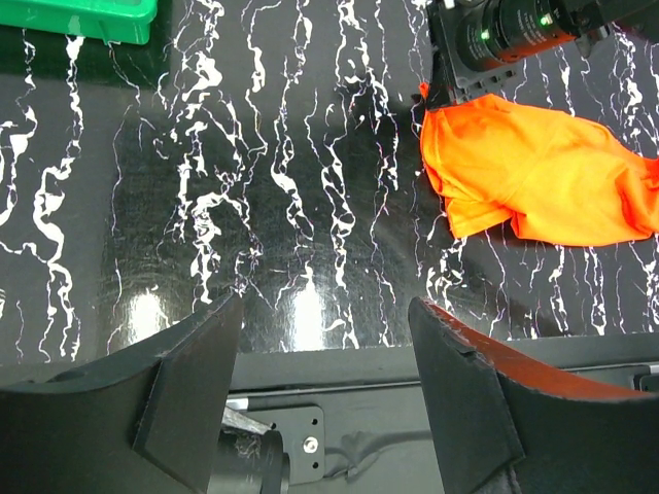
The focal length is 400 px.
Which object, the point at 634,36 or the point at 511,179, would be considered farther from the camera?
the point at 634,36

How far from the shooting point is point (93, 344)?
35.7cm

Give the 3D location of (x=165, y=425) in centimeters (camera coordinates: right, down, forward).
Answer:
(-3.3, 3.4, 7.8)

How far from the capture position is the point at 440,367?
0.356 ft

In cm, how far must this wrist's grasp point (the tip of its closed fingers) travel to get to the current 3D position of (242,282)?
26.5

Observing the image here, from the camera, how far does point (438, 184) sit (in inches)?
18.38

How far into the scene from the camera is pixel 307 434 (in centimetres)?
38.9

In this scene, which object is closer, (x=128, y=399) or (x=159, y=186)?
(x=128, y=399)

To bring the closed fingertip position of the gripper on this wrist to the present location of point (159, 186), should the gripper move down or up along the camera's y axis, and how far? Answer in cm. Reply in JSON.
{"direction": "up", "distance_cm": 8.2}

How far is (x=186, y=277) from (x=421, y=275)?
250 millimetres

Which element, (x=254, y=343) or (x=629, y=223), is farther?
(x=629, y=223)

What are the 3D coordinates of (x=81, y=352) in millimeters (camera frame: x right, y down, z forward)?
(-222, 91, 354)

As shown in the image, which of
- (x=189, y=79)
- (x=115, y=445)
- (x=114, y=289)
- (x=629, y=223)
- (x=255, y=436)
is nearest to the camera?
(x=115, y=445)

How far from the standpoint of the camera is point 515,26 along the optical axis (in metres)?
0.30

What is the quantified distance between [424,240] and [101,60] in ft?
1.26

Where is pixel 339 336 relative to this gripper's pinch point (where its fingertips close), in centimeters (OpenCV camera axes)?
(1.0, 6.9, 26.9)

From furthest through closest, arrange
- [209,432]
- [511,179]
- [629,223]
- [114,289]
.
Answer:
[629,223] > [511,179] > [114,289] > [209,432]

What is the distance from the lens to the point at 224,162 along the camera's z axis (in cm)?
41.2

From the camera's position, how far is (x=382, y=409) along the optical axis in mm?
418

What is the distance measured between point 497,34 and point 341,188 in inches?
8.00

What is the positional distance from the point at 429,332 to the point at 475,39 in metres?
0.32

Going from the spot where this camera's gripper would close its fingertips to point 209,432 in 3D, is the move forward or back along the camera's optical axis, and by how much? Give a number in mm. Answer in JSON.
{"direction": "back", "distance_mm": 41}

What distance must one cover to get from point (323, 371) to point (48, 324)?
0.839 ft

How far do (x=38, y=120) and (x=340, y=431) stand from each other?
41.6cm

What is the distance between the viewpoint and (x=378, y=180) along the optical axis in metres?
0.46

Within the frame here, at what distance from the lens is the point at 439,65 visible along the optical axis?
416 millimetres

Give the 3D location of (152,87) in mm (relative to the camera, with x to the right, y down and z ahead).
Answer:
(-181, -165, 403)
